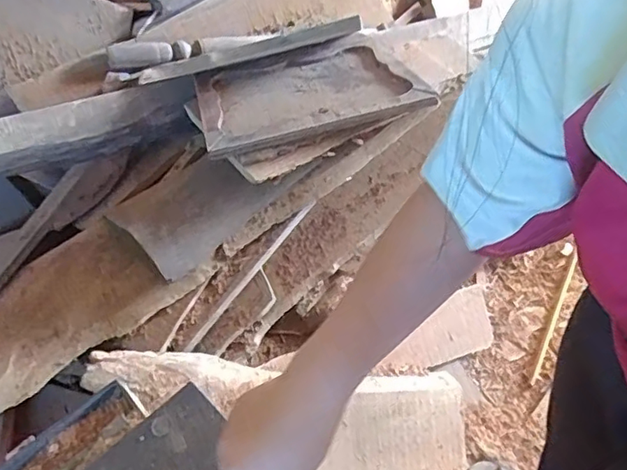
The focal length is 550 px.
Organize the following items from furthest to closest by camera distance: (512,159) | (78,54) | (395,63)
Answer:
(78,54), (395,63), (512,159)

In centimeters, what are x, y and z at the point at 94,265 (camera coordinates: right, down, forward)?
(-41.3, 5.8, 103.4)

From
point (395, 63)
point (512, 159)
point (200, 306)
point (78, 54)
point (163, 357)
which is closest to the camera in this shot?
point (512, 159)

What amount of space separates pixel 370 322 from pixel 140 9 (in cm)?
111.6

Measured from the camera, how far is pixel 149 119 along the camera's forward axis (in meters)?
1.105

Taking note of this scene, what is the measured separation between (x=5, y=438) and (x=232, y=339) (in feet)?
1.454

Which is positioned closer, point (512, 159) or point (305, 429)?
point (512, 159)

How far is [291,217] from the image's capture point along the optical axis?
1060 millimetres

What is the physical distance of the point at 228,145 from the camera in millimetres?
939

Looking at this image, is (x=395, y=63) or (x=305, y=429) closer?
(x=305, y=429)

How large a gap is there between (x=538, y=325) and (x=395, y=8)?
1001 millimetres

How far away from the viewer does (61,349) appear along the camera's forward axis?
3.087 feet

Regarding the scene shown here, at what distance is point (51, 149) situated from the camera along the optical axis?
3.306 ft

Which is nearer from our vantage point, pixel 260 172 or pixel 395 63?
pixel 260 172

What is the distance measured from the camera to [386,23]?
1.485 meters

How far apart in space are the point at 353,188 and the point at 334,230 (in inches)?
4.01

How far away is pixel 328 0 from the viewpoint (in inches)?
55.11

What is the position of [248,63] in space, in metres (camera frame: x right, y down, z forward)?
(-0.131, -0.347, 1.108)

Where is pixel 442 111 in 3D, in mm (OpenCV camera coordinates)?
(278, -268, 1187)

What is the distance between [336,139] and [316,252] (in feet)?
0.755

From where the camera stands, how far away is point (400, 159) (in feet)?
3.804

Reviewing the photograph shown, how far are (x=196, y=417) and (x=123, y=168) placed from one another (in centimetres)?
76.4

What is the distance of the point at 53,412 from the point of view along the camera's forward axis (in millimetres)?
1023
